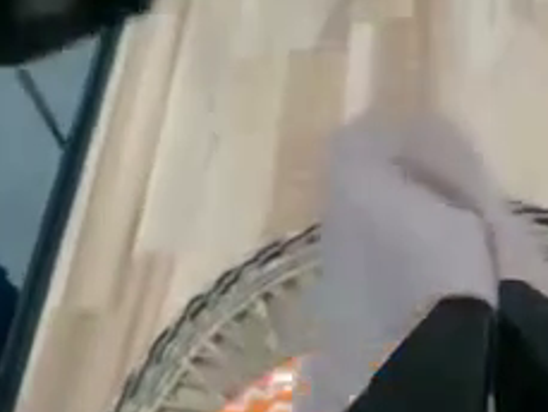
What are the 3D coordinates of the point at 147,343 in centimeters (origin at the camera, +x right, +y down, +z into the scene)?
(-7.2, 8.1, 48.3)

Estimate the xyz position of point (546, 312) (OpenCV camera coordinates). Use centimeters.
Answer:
(3.2, 1.3, 8.7)

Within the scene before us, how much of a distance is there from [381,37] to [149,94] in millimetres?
175

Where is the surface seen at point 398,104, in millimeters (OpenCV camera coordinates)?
(83, -67, 505)

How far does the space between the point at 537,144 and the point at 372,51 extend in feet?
0.461

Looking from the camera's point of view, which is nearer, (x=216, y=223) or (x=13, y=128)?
(x=216, y=223)

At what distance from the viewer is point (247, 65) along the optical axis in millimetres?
567

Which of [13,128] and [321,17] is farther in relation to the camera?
[13,128]

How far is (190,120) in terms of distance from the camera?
1.836 feet

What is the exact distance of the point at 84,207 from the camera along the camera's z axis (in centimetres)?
55.2

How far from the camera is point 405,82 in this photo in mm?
512

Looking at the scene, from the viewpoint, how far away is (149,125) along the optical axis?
0.571 meters

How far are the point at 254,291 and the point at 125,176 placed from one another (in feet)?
0.463

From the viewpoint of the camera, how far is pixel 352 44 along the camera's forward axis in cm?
54.5

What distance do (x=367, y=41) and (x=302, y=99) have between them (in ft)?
0.205

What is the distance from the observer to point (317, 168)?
50.2cm

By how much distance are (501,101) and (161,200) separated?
9.14 inches

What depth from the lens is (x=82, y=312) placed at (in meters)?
0.510

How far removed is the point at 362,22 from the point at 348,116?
0.082 m

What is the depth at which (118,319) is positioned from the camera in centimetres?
49.8
